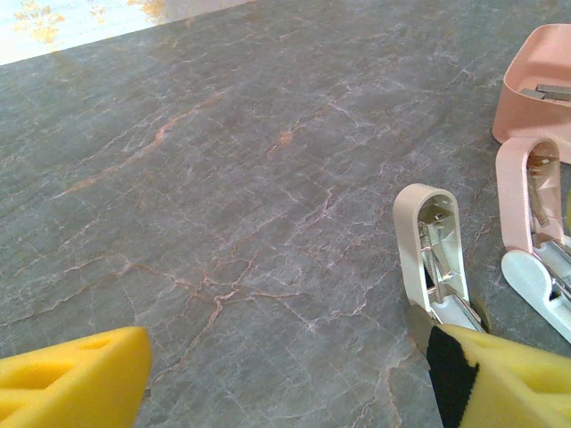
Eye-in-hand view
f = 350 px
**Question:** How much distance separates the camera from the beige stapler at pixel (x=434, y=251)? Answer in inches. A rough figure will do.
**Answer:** 6 in, roughly.

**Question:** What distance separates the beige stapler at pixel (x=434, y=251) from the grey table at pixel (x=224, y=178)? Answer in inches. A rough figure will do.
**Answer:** Just about 6 in.

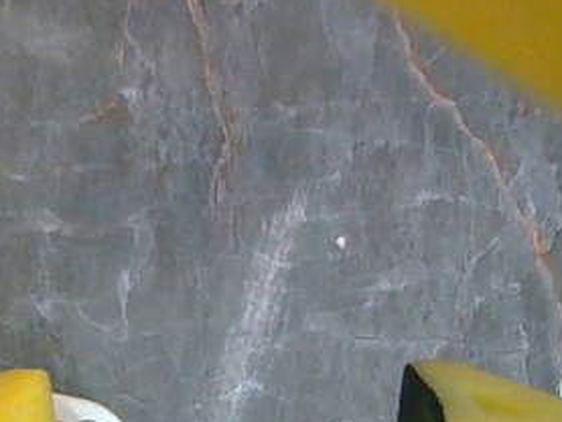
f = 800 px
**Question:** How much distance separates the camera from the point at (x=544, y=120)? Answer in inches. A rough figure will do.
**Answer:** 9 in, roughly.

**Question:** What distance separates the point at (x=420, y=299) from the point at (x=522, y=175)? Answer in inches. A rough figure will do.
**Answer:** Just about 2 in.

